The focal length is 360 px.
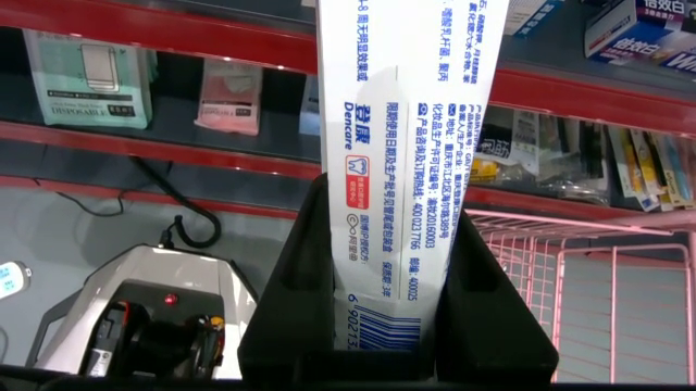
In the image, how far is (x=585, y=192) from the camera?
2.329 feet

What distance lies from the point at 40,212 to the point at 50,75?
0.689 meters

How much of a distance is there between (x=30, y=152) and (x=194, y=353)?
2.408 feet

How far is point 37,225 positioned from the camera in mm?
1117

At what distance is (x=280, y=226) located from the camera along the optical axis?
3.820 ft

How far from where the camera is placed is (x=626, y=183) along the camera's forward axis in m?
0.732

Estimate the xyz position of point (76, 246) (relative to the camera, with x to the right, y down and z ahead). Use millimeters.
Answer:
(-832, 155, 1121)

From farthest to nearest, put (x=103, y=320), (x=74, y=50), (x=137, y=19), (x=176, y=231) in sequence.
(x=176, y=231)
(x=103, y=320)
(x=74, y=50)
(x=137, y=19)

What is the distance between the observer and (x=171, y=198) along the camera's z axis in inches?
41.81

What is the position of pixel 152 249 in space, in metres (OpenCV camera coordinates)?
(-0.512, 0.143, 0.965)

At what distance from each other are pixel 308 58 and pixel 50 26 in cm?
23.1

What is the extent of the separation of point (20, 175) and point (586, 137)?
1447 mm

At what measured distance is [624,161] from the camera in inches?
29.31

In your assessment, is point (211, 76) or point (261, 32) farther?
point (211, 76)

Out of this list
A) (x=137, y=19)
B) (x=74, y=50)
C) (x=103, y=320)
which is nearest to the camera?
(x=137, y=19)

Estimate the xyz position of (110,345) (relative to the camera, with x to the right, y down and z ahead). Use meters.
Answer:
(-0.586, 0.377, 0.904)

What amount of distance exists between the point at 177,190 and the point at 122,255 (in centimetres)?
22.9

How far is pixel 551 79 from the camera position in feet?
1.102

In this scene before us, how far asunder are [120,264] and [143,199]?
0.228 metres

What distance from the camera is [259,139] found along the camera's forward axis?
0.716 m

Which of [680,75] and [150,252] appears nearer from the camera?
[680,75]

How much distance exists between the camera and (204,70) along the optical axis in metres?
0.696

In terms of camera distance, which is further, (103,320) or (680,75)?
(103,320)
